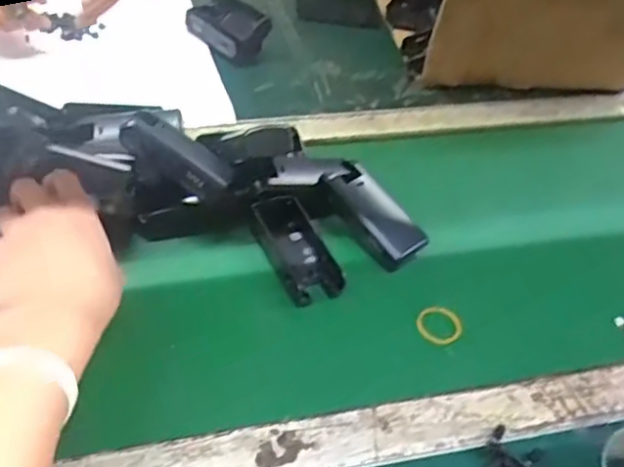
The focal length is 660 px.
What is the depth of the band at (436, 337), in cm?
55.4
